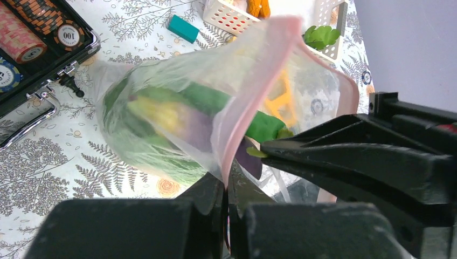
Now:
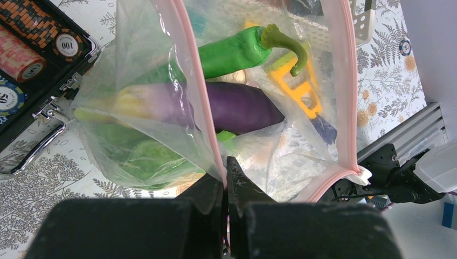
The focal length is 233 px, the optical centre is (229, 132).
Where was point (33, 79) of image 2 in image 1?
[31, 61]
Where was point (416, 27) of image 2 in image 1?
[375, 62]
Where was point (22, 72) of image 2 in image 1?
[23, 53]
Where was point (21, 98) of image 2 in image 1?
[17, 78]
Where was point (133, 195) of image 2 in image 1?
[114, 184]
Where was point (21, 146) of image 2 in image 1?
[7, 125]
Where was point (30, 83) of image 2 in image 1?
[27, 65]
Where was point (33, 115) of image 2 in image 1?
[27, 94]
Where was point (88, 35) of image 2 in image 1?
[91, 28]
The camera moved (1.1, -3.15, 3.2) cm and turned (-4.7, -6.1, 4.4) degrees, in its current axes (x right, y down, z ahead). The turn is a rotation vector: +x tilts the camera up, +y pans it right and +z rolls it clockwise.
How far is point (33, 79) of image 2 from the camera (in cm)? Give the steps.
Match in image 1: (31, 61)
Lens distortion: small
Corrected for the turn = (31, 61) rotated by (4.7, 6.1, -4.4) degrees = (61, 60)
Disparity in x = 61 − 33 = 28 px
Pixels from centre = 61 − 229 = -168 px
Depth = (focal length × move right − pixels from centre × move ahead) / disparity = (233 × 1.1 − (-168) × 3.2) / 28 = (256.3 − (-537.6)) / 28 = 793.9 / 28 = 28.4 cm
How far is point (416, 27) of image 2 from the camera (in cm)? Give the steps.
Match in image 1: (375, 62)
Lens distortion: small
Corrected for the turn = (375, 62) rotated by (4.7, 6.1, -4.4) degrees = (410, 21)
Disparity in x = 410 − 416 = -6 px, too small to triangulate
Depth ≈ 56.8 cm
